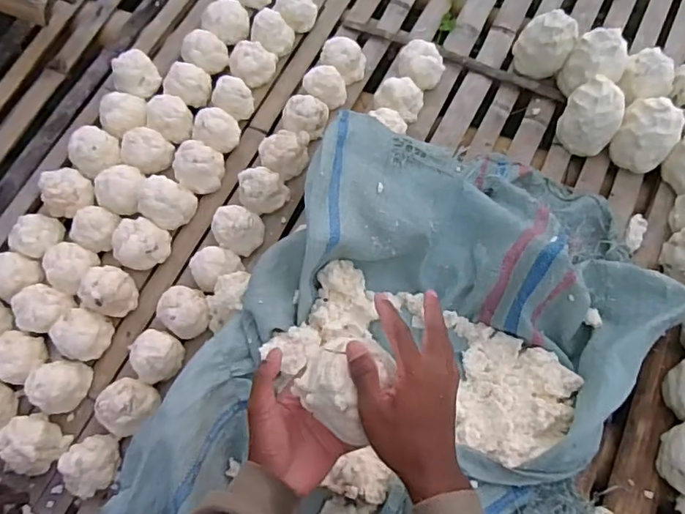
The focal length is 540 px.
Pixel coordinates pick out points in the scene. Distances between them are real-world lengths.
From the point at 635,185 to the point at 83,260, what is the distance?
84.9 cm

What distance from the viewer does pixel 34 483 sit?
681 millimetres

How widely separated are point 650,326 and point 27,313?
0.815m

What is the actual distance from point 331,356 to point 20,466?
0.440 m

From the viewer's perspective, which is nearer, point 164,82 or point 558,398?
point 558,398

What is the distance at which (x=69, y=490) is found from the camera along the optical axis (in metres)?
0.655

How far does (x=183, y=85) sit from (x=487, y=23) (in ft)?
1.782

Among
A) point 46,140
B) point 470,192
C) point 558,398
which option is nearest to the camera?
point 558,398

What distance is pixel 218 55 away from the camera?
0.898m

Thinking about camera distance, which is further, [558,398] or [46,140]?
[46,140]

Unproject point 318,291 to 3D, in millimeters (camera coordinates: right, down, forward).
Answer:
(-33, 49, 749)

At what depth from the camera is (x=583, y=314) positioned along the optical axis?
0.717m

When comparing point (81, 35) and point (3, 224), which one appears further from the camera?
point (81, 35)

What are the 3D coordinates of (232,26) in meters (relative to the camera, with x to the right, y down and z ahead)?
(-0.189, -0.396, 0.920)

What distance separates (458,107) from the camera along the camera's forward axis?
35.14 inches

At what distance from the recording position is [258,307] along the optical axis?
2.240ft

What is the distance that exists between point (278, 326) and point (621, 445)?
0.493m

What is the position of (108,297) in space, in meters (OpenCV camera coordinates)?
(-0.312, 0.054, 0.714)

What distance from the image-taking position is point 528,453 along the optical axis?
65.0cm

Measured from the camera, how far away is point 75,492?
655 mm

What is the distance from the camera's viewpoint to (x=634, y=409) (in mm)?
745

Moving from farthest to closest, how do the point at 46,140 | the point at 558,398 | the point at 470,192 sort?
the point at 46,140
the point at 470,192
the point at 558,398

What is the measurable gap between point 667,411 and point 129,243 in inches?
30.52
